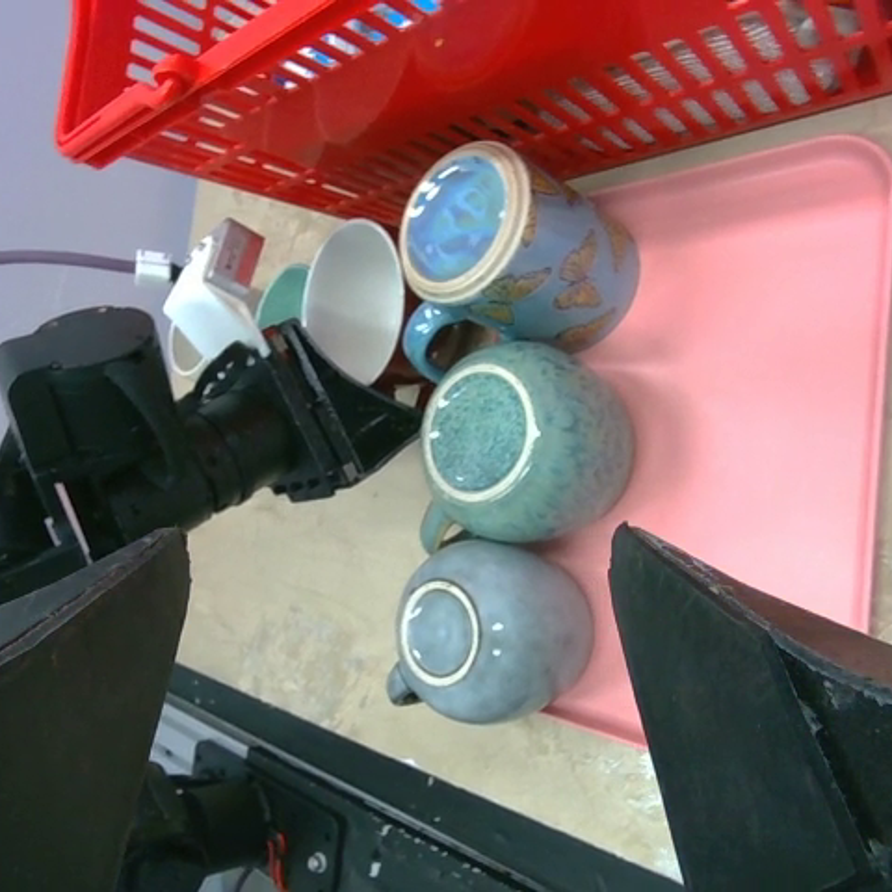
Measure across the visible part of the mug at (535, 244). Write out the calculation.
Real size: about 12.1 cm
Endpoints: (406, 272), (620, 226)
Size in pixels = sqrt((620 - 406)^2 + (272 - 226)^2) = 219 px
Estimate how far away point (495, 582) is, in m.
0.363
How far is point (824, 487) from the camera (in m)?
0.333
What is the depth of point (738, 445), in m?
0.363
